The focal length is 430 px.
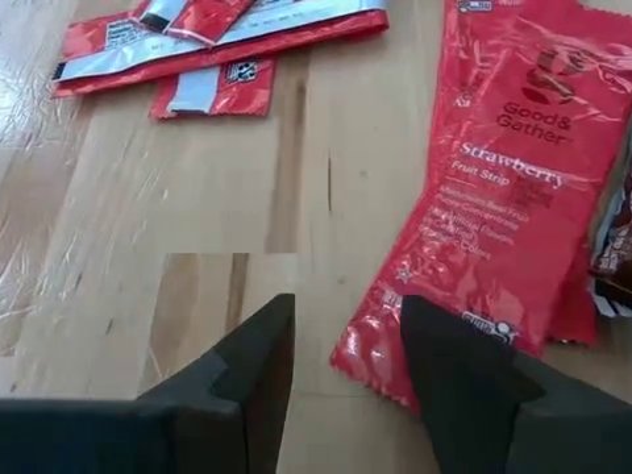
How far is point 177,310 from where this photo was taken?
129 mm

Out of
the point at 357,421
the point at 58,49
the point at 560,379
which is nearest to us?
the point at 560,379

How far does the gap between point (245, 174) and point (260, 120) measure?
2.4 centimetres

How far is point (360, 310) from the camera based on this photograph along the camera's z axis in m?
0.121

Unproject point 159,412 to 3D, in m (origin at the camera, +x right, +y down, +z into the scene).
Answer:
(-0.013, 0.014, 0.034)

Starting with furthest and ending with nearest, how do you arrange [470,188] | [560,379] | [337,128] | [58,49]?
[58,49] → [337,128] → [470,188] → [560,379]

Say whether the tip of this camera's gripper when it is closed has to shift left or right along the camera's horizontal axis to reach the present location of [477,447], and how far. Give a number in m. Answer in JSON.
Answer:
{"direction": "right", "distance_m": 0.018}

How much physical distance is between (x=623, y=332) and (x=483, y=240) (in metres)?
0.042

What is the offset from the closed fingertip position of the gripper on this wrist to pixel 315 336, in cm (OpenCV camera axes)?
(-0.8, 0.8, 1.1)

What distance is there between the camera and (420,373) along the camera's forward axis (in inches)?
3.64

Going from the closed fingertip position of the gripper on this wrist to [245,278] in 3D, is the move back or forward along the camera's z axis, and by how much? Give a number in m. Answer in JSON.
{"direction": "forward", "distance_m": 0.022}

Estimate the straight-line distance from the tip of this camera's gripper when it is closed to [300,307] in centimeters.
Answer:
2.0

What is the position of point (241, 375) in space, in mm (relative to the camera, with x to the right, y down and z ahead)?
(-11, 21, 65)

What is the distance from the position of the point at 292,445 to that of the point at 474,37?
15.2 centimetres

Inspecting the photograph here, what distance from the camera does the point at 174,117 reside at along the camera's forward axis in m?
0.164

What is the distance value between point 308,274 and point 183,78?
0.099 metres

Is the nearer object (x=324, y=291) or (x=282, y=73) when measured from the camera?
(x=324, y=291)

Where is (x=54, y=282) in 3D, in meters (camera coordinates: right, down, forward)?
(-0.087, 0.015, 0.139)

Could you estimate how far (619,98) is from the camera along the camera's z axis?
0.443 feet

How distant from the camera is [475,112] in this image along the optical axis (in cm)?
14.3

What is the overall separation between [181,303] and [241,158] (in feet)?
0.181

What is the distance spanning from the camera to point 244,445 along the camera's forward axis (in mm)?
58

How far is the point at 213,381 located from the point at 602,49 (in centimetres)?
16.2

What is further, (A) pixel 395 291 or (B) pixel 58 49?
(B) pixel 58 49

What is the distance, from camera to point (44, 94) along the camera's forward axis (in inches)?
7.06

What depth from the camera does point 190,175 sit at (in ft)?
0.495
